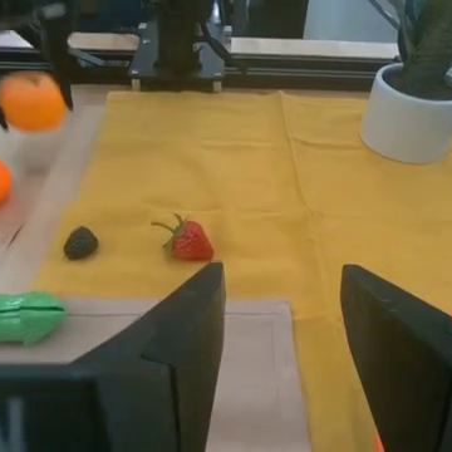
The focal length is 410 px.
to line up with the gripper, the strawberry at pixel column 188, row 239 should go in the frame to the right.
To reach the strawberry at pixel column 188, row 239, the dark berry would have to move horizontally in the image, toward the right.
